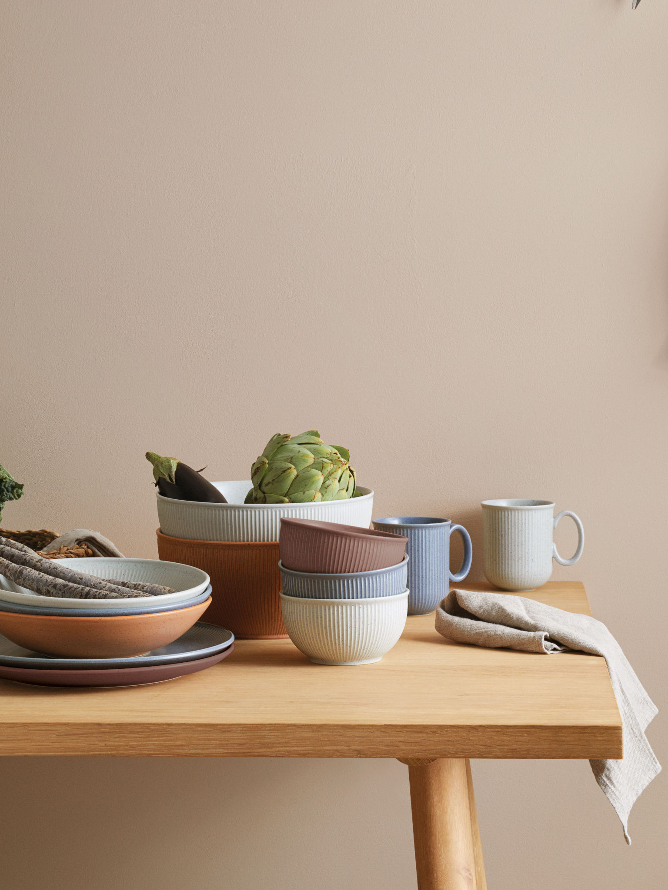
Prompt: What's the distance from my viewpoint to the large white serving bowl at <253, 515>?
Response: It's 130.8 centimetres away.

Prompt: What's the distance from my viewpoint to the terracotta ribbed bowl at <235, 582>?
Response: It's 130.9 centimetres away.

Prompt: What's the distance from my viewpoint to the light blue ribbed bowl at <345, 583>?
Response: It's 118.1 centimetres away.

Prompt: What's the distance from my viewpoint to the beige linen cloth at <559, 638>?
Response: It's 126.7 centimetres away.

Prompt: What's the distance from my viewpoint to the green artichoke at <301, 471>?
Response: It's 132.0 centimetres away.

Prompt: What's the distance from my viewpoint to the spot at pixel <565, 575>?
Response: It's 167.1 centimetres away.

